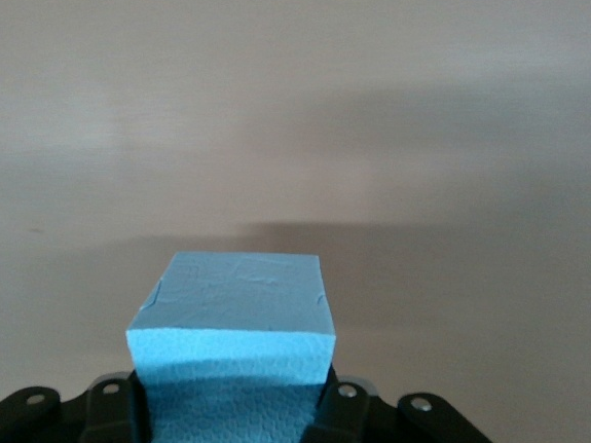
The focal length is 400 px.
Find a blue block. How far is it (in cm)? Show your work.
Location: (231, 338)
Edge pixels: (133, 356), (331, 356)
Size in the image = 331 - 133 = 198 px
Physical size ~ 5.9 cm
Distance from the camera = focal length * physical size / size in the image = 400 * 5.9 / 198 = 11.9 cm
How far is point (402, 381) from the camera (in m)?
0.239
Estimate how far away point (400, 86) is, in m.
0.205
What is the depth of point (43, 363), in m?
0.249
